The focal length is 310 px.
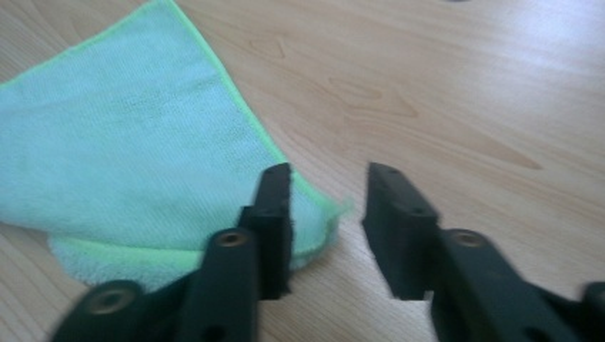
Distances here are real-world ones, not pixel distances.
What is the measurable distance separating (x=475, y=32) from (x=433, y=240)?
0.202 m

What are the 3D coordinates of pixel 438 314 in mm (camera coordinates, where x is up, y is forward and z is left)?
(-33, 71, -31)

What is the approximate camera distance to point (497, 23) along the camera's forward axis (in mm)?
217

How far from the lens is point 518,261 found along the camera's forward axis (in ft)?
0.492

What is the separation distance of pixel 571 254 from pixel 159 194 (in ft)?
0.705

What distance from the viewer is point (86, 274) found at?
162mm

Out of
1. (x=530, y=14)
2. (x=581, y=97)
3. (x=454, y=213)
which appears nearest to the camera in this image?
(x=454, y=213)

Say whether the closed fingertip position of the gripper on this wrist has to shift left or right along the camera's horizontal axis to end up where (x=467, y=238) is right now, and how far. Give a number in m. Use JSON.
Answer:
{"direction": "right", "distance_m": 0.028}

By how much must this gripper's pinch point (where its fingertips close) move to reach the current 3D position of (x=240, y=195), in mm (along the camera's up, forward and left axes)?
(-8, 61, 43)

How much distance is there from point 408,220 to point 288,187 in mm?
34

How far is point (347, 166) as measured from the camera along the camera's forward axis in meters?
0.179

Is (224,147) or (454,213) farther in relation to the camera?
(224,147)

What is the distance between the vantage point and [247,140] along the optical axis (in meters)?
0.191

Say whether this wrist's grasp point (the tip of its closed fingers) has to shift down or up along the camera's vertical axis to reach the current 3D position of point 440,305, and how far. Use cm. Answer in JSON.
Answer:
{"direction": "down", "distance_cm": 2.4}

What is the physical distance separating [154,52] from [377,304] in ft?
0.743

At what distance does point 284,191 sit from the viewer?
0.284ft

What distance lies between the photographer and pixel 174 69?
8.71 inches

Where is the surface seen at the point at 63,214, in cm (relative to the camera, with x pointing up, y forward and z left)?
(-2.5, 17.2, 13.4)

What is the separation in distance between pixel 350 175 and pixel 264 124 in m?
0.063

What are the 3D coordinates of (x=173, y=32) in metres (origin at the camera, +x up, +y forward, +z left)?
(0.107, 0.238, 0.099)

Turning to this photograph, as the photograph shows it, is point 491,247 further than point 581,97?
No

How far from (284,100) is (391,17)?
10.5cm

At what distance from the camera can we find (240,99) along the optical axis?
0.674 ft

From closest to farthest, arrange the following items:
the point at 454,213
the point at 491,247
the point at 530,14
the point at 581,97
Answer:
the point at 491,247 < the point at 454,213 < the point at 581,97 < the point at 530,14

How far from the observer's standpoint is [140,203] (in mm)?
174

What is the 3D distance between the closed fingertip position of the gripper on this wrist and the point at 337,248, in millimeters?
59

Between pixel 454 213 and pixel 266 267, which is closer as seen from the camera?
pixel 266 267
